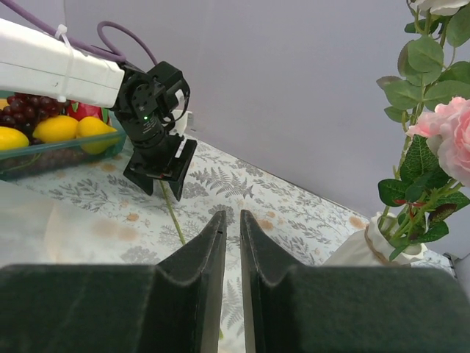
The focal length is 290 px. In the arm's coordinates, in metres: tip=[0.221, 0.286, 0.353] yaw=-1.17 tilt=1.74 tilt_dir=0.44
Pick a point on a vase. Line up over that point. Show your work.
Vase: at (366, 248)
Going straight down, the gripper lands: below the picture
Offset right in the picture ≈ 0.202 m
Offset up in the picture ≈ 0.113 m
Picture right, in the arm's axes = (cos(yaw), sin(yaw)) = (cos(-1.17), sin(-1.17)) = (0.390, -0.921)
Picture up, in the arm's axes = (-sin(yaw), cos(yaw)) = (0.921, 0.390)
Move = offset right * picture right + offset up * picture up = 0.202 * (0.390, -0.921) + 0.113 * (0.921, 0.390) = (0.183, -0.142) m
New position = tip + move = (0.221, 0.286) + (0.183, -0.142) = (0.404, 0.144) m
Length of the move = sqrt(0.183^2 + (-0.142)^2) = 0.232 m
Lined up to begin with (within 0.02 m)? 0.232 >= 0.02, so no
